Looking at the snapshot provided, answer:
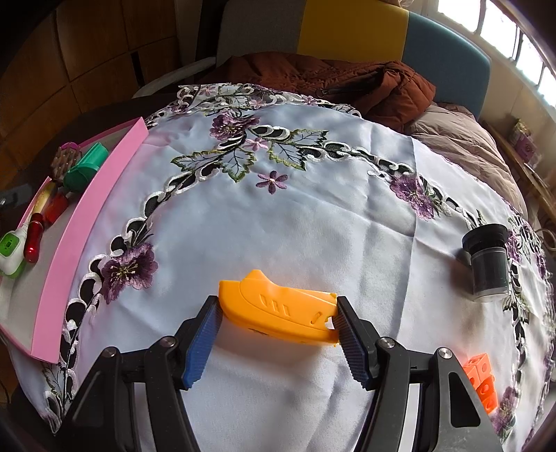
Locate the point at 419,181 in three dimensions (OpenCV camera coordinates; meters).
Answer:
(0.167, -0.072, 0.200)

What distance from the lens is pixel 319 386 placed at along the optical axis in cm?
10.4

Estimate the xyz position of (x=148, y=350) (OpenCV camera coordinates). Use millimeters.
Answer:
(-50, 42, 65)

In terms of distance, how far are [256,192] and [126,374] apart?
0.156 meters

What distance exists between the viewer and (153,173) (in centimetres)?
19.0

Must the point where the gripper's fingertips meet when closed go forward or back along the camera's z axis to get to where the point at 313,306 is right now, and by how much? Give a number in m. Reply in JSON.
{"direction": "back", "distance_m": 0.023}

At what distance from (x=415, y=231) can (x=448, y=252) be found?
0.151 feet

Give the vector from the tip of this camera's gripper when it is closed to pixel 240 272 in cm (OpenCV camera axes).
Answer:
(-2.5, -1.7, 0.9)

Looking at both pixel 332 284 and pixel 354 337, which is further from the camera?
pixel 332 284

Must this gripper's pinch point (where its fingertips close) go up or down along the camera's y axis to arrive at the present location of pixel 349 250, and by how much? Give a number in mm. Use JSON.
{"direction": "up", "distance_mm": 31}

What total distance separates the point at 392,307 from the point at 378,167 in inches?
5.97

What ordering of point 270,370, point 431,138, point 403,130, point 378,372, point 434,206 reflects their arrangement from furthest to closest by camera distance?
point 403,130, point 431,138, point 434,206, point 270,370, point 378,372

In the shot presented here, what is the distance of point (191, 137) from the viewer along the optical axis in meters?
0.221

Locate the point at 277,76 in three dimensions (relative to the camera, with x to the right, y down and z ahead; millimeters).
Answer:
(4, -456, 452)

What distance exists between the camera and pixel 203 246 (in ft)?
0.478

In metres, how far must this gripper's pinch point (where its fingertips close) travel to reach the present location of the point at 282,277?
0.018

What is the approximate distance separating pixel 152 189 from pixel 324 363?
0.209m

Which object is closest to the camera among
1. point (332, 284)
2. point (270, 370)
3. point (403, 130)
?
point (270, 370)

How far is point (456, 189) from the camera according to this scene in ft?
0.677

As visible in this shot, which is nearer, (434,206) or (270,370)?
(270,370)

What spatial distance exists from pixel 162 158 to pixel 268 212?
14.5 centimetres

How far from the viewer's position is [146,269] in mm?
132

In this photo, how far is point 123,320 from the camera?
11.1 centimetres

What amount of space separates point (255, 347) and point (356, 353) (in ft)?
0.202

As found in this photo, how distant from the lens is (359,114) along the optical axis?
317 millimetres

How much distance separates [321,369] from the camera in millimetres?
109
